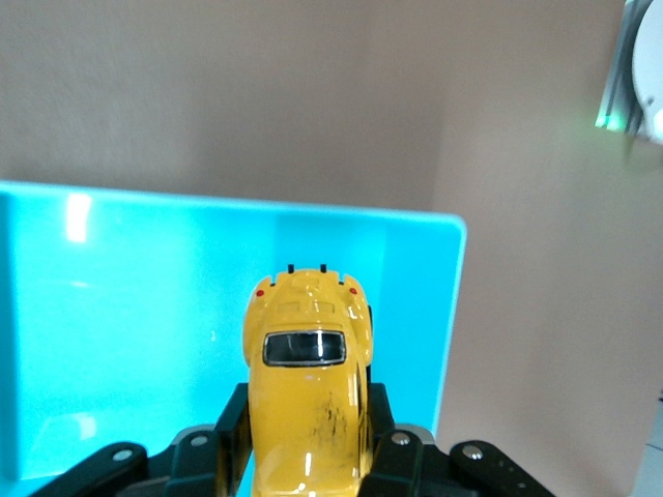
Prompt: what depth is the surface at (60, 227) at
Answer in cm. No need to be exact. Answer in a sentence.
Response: Relative to the camera, the surface at (60, 227) sits at a depth of 28 cm.

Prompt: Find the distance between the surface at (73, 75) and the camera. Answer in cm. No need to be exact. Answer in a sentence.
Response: From the lens, the surface at (73, 75) is about 27 cm away.

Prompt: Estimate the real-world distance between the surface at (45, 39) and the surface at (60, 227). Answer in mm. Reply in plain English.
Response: Straight-line distance, the surface at (45, 39) to the surface at (60, 227): 122 mm.

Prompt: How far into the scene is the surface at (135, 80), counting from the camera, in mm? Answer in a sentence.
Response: Seen from the camera, the surface at (135, 80) lies at a depth of 280 mm.

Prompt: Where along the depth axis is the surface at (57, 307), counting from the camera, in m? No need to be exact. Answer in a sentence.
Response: The surface at (57, 307) lies at roughly 0.29 m from the camera.

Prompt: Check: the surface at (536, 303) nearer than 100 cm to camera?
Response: yes

